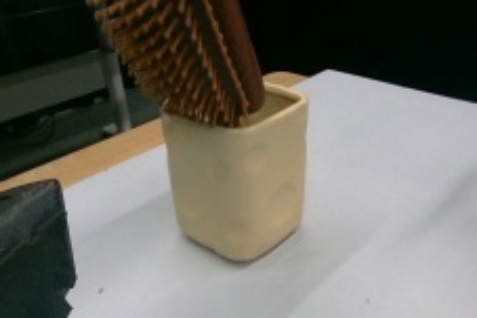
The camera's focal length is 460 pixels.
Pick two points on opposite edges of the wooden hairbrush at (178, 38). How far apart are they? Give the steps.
True size ≈ 6.9 cm
Endpoints: (122, 58), (243, 17)
Size in the image = √((243 - 122)² + (58 - 17)²) = 128 px
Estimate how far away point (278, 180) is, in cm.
31.6
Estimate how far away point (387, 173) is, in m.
0.446
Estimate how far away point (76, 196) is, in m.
0.424
